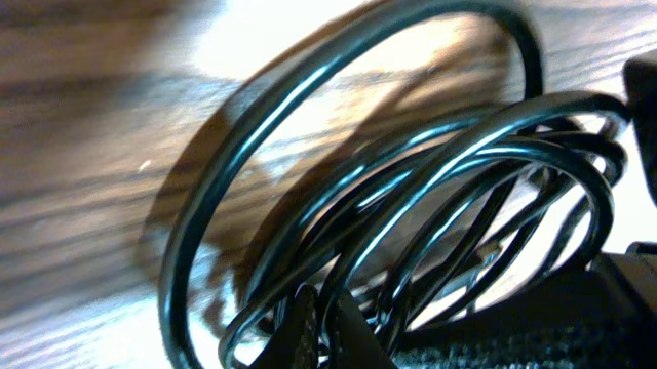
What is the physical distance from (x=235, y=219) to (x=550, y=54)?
0.091m

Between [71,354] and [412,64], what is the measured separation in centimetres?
9.2

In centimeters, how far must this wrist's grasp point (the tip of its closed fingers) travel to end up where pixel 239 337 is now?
2.5

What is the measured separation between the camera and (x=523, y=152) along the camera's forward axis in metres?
0.075

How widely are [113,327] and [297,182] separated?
0.050 m

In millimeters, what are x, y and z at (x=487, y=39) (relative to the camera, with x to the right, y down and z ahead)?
(35, -32, 72)

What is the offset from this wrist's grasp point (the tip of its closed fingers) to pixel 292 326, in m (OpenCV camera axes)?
(-0.007, -0.005, -0.027)

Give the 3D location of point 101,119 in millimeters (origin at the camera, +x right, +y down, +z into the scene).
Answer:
(-31, -9, 45)

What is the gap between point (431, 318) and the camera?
0.451 ft

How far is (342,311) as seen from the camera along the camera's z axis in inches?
2.98

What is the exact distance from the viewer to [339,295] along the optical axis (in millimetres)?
80

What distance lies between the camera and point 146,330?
2.99 inches

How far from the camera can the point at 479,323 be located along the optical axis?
90mm

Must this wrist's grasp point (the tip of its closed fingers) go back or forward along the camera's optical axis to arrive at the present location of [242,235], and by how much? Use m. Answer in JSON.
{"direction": "back", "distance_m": 0.023}

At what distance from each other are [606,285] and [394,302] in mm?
54

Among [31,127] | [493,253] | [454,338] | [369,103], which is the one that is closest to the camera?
[31,127]

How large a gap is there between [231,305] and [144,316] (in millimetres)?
20

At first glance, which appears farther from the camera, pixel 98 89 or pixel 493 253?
pixel 493 253

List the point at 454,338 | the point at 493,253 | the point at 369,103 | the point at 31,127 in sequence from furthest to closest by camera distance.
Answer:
1. the point at 493,253
2. the point at 454,338
3. the point at 369,103
4. the point at 31,127

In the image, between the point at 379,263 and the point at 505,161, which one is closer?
the point at 505,161

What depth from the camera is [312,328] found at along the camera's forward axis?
71 mm

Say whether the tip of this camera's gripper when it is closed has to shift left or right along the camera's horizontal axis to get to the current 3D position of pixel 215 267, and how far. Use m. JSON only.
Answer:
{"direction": "left", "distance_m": 0.025}

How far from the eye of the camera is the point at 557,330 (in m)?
0.080

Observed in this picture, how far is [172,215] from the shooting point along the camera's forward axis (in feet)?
0.199

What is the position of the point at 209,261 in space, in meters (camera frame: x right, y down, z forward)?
(-0.026, 0.017, 0.073)

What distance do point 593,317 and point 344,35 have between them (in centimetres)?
8.6

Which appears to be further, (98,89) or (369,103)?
(369,103)
